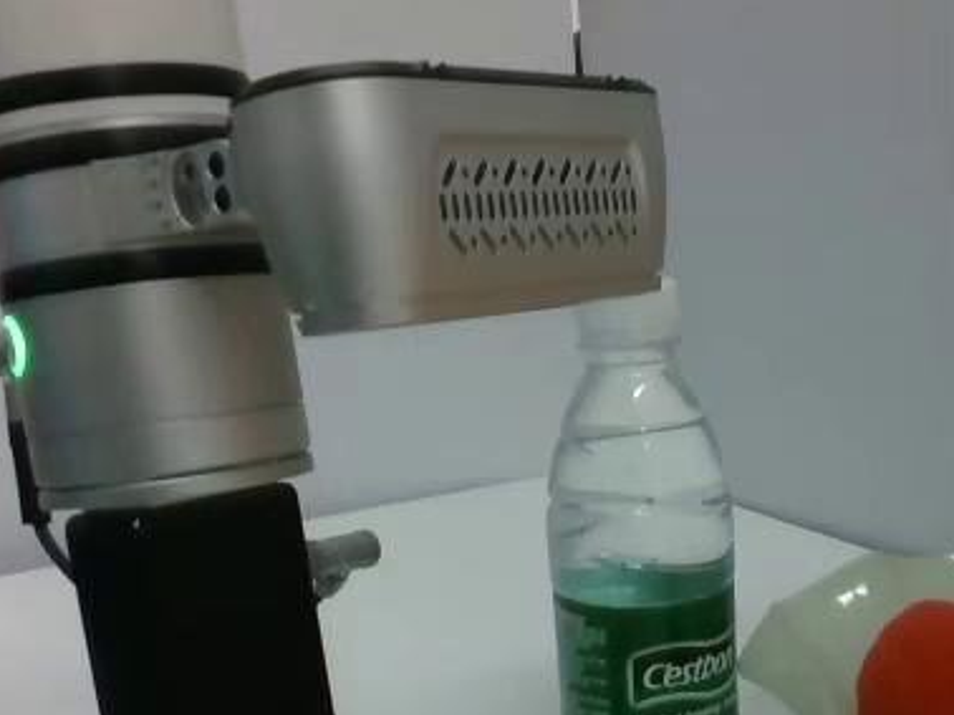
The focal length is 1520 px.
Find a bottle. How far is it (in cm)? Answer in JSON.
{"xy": [642, 526], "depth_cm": 46.5}
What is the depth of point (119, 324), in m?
0.29
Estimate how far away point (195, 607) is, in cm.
29.3
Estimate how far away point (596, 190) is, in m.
0.30
